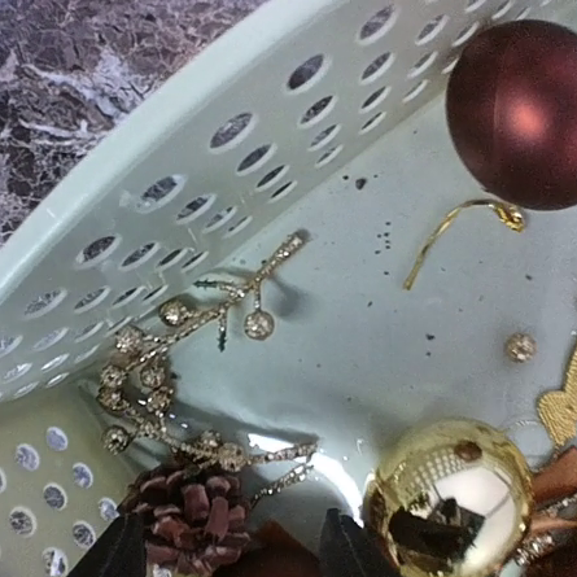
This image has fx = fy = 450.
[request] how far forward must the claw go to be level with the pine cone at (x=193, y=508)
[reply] 0.020 m
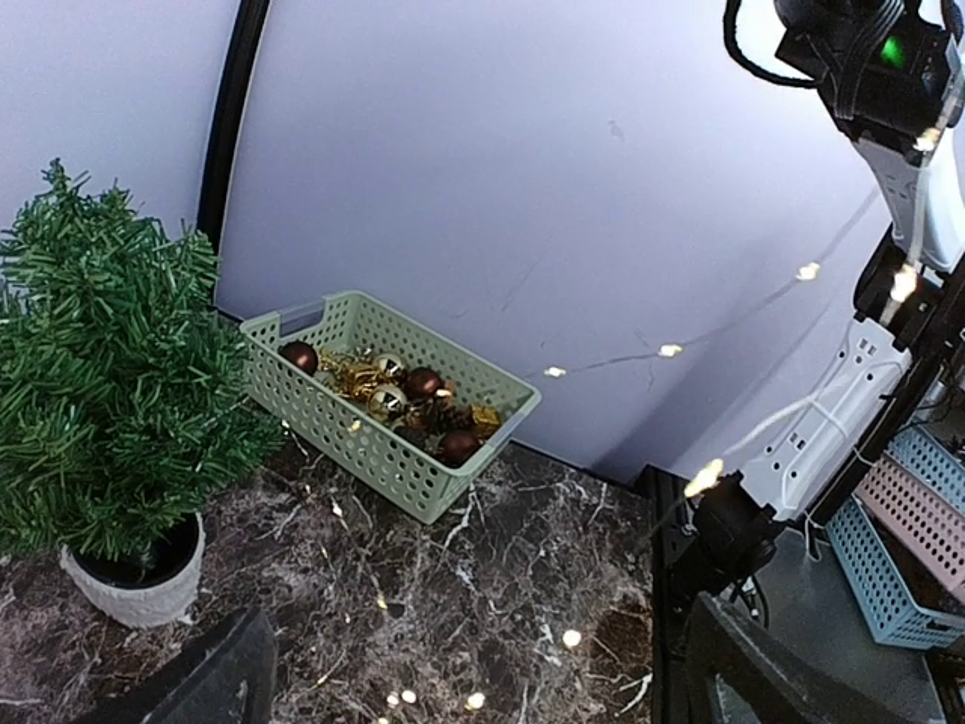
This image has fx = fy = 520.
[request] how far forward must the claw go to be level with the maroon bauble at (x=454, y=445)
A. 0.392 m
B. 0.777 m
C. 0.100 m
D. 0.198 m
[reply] A
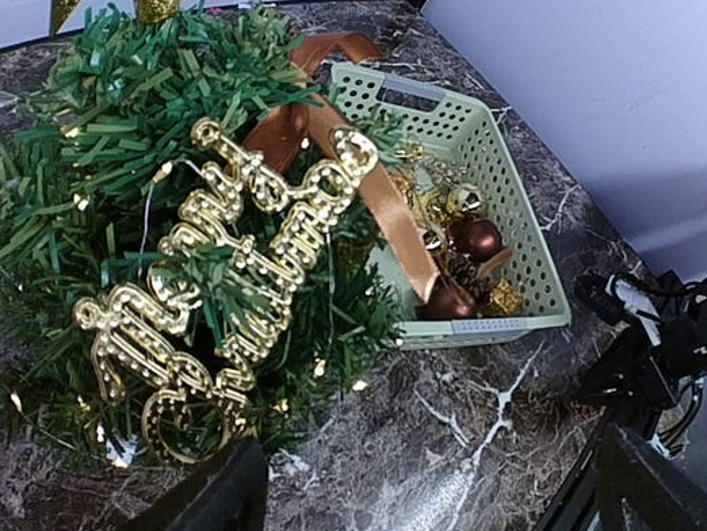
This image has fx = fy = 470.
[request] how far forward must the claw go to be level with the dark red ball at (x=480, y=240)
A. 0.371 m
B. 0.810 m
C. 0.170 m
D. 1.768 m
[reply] A
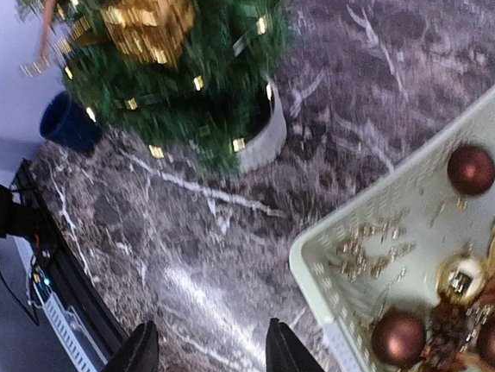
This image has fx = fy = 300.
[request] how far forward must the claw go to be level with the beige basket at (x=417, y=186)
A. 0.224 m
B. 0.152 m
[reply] B
